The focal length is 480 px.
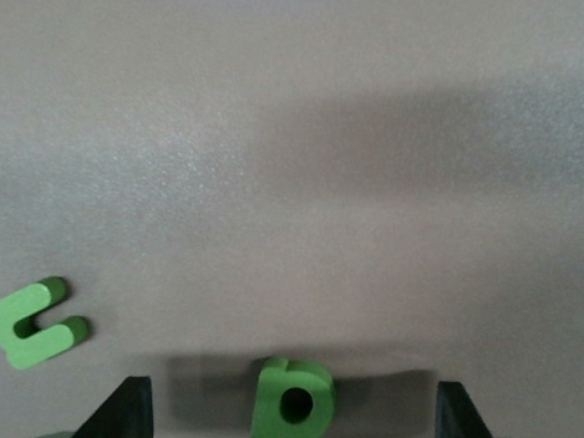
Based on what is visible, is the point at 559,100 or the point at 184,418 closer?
the point at 559,100

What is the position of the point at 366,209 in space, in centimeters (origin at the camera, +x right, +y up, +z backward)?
(2.3, 0.3, -14.5)

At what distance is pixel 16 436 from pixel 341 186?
0.455 ft

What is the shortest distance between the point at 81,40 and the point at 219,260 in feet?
0.256

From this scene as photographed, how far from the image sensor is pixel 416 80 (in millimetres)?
139

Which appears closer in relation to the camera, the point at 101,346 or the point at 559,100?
the point at 559,100

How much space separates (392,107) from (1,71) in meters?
0.119

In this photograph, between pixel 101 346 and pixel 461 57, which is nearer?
pixel 461 57

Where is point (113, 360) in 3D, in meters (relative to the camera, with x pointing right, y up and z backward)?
(-0.058, -0.046, -0.161)

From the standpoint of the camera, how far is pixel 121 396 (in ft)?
0.450

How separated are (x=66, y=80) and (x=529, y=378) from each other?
0.558 ft

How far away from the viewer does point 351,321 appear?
15.0 centimetres

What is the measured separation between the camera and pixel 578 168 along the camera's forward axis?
0.136 m

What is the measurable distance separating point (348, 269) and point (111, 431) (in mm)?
77

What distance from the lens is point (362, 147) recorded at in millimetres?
143

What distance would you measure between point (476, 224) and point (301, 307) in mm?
59

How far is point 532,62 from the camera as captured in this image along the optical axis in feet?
0.440

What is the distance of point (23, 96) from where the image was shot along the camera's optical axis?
15.3cm

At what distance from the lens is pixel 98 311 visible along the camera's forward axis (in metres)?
0.159

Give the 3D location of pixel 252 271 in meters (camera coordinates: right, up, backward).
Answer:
(-0.012, -0.016, -0.151)

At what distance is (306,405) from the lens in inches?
6.12
